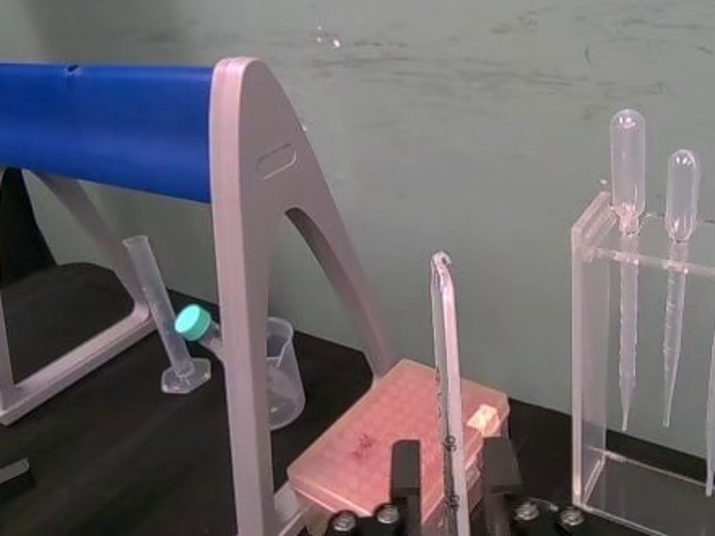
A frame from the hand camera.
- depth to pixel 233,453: 36.6 cm
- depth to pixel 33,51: 118.7 cm
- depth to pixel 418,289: 85.3 cm
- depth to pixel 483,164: 69.6 cm
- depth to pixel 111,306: 69.2 cm
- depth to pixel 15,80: 42.9 cm
